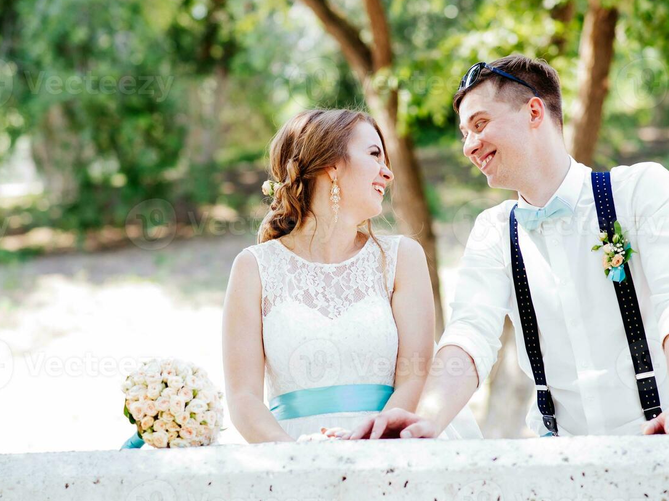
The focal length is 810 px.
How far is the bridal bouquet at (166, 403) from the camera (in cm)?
221.7
